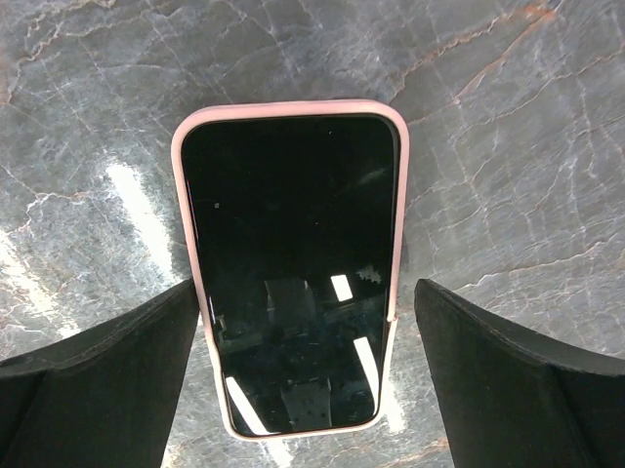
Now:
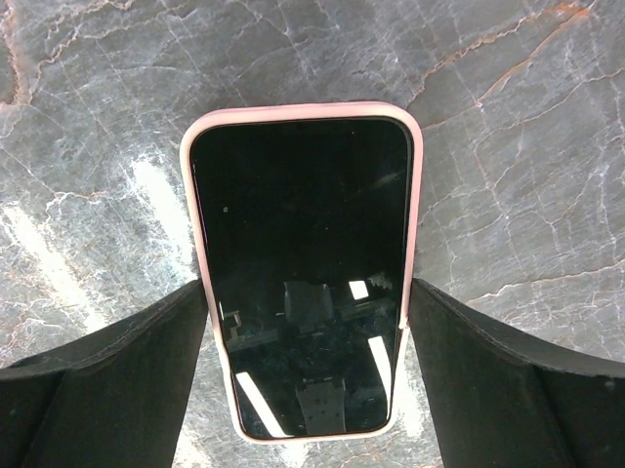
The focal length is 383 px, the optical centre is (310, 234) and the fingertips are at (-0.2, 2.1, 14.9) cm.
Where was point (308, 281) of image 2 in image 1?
[299, 276]
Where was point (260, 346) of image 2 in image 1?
[246, 349]
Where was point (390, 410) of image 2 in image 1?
[378, 403]
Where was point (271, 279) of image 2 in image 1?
[261, 276]
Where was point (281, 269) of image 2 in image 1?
[271, 266]
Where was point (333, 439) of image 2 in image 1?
[322, 433]
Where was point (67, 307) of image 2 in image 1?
[50, 311]
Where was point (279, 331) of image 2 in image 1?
[263, 335]
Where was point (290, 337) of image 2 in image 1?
[276, 339]
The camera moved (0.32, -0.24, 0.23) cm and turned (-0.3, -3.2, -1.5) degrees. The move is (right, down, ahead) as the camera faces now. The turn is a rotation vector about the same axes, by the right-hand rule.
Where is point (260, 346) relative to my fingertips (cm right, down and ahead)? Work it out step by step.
Match in image 1: (246, 349)
Lens distortion: small
With the camera's turn undone = (246, 349) rotated by (0.3, 3.2, 1.5) degrees = (265, 344)
Shift in x = 265 - 260 = 5 px, too small to triangulate
Depth ≈ 15.2 cm
Right of the camera = (x - centre x) * depth / focal length = (260 - 310) * 15.2 / 383 = -2.0 cm
Down from the camera = (y - centre y) * depth / focal length = (346 - 234) * 15.2 / 383 = 4.4 cm
Offset = (right, down, depth) - fingertips = (-2.0, 4.4, 15.2) - (-0.2, 2.1, 14.9) = (-1.8, 2.3, 0.3) cm
If I closed now, would that point be between the fingertips? maybe
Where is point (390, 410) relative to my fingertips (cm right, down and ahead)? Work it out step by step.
Match in image 1: (378, 403)
Lens distortion: small
With the camera's turn undone = (378, 403) rotated by (0.3, 3.2, 1.5) degrees = (396, 405)
Shift in x = 396 - 390 = 6 px, too small to triangulate
Depth ≈ 17.3 cm
Right of the camera = (x - centre x) * depth / focal length = (390 - 310) * 17.3 / 383 = 3.6 cm
Down from the camera = (y - centre y) * depth / focal length = (410 - 234) * 17.3 / 383 = 7.9 cm
Offset = (right, down, depth) - fingertips = (3.6, 7.9, 17.3) - (-0.2, 2.1, 14.9) = (3.8, 5.8, 2.4) cm
If I closed now, would that point be between the fingertips? no
